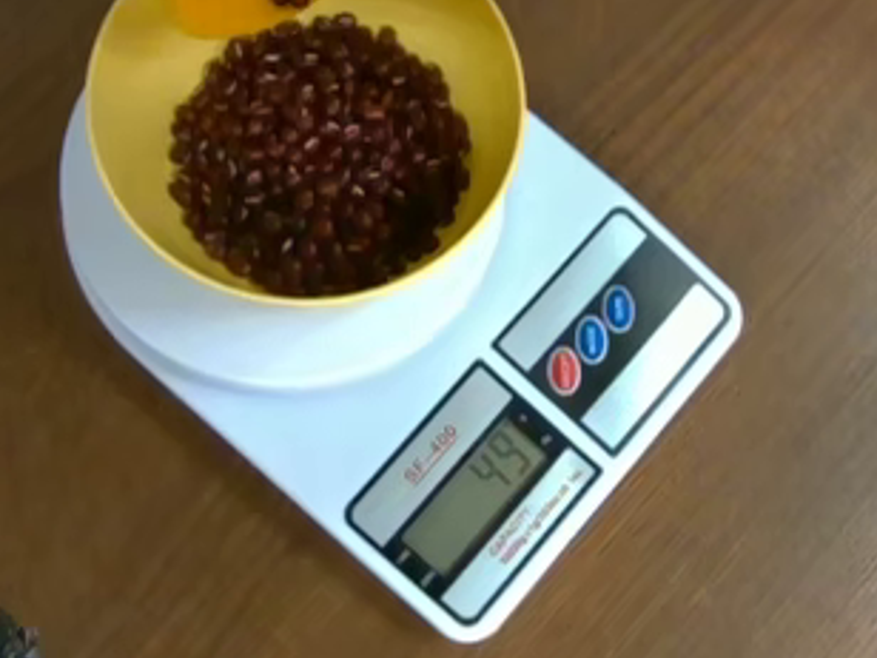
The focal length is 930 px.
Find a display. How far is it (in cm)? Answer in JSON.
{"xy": [457, 519], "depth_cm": 30.0}
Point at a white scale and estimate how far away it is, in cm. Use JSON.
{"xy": [451, 408], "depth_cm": 30.4}
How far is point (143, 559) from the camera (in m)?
0.309
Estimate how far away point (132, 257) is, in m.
0.288
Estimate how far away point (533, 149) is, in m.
0.323
